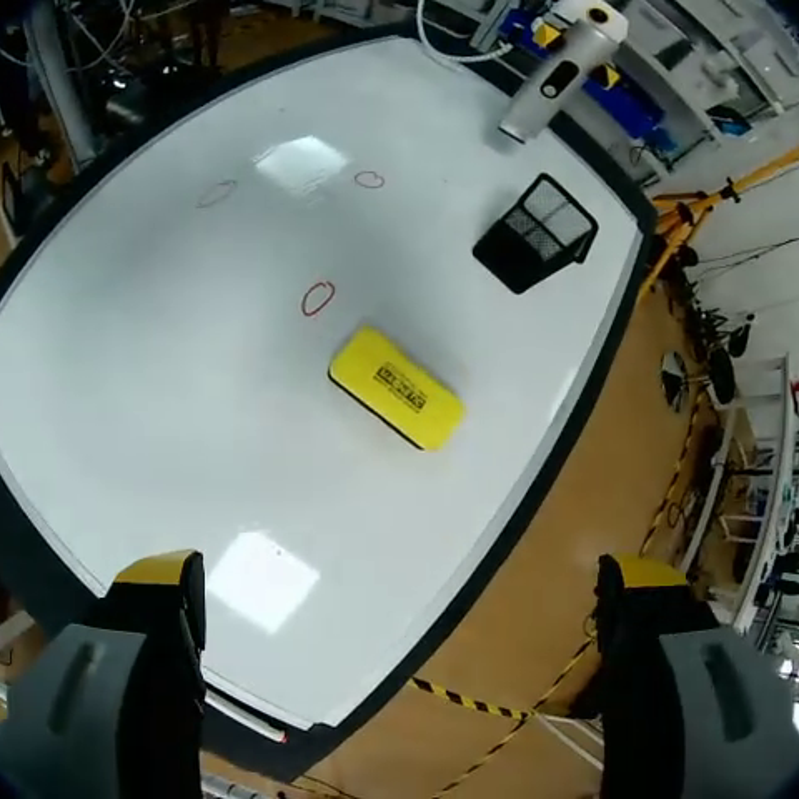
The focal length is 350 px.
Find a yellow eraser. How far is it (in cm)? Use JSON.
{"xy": [372, 370], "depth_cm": 27.1}
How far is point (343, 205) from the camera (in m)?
0.305
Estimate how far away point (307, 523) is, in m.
0.270
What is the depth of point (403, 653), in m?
0.279
